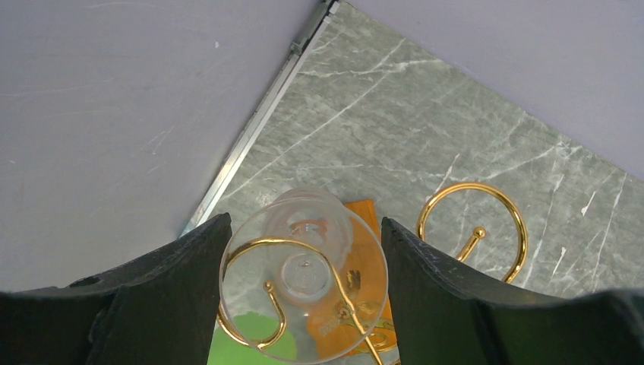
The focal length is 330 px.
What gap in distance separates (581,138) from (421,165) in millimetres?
261

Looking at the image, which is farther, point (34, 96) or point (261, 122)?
point (261, 122)

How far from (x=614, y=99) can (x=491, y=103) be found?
0.483 feet

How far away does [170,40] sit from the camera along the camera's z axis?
237 mm

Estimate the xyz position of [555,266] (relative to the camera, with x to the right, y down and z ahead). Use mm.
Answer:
(367, 128, 508)

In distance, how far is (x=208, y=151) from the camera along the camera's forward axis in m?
0.433

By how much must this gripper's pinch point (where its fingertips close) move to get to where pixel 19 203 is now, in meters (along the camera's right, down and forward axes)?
(-0.172, -0.006, 0.042)

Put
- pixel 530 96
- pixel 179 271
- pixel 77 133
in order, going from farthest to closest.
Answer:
pixel 530 96 > pixel 77 133 > pixel 179 271

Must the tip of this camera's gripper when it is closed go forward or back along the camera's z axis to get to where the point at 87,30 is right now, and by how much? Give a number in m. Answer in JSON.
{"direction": "forward", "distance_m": 0.021}

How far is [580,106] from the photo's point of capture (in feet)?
1.495

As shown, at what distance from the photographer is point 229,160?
50.5cm

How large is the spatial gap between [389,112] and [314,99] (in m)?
0.119

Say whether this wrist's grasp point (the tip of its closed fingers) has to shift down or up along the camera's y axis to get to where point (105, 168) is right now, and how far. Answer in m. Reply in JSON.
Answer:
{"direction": "up", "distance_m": 0.030}

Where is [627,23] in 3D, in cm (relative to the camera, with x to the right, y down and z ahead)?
(31.1, -16.3, 33.0)

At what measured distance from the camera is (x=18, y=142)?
17.0 centimetres

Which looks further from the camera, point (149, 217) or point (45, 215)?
point (149, 217)

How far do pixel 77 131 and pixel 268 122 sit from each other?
0.311m

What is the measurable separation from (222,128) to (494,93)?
0.423 m

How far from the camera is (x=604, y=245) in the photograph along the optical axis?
1.686 ft

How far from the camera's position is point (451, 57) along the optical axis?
0.511 m

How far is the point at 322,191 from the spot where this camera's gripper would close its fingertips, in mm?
346

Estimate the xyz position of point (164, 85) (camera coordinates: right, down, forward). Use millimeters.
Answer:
(-125, -79, 260)

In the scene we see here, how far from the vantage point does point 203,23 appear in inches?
10.31

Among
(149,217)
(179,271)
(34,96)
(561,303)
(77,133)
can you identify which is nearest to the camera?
(561,303)

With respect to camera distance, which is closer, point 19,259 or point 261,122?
point 19,259

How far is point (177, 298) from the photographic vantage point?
9.2 centimetres

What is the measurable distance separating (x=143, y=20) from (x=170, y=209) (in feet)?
0.885
